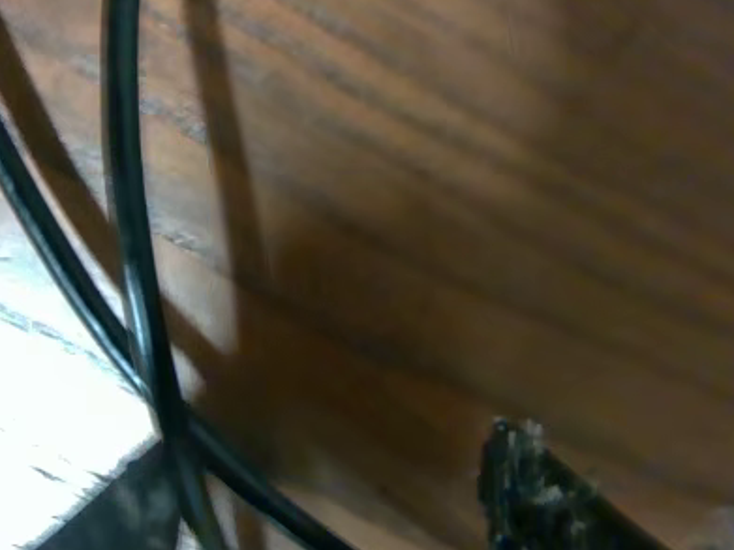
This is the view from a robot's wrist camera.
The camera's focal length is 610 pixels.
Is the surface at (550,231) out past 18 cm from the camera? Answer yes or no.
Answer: no
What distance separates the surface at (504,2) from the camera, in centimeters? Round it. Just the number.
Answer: 9
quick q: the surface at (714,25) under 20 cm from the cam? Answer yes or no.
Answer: yes
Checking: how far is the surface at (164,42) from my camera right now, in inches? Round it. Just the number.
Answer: 3
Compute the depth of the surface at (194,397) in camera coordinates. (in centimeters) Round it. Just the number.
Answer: 10
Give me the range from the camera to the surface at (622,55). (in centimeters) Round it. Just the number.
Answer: 10
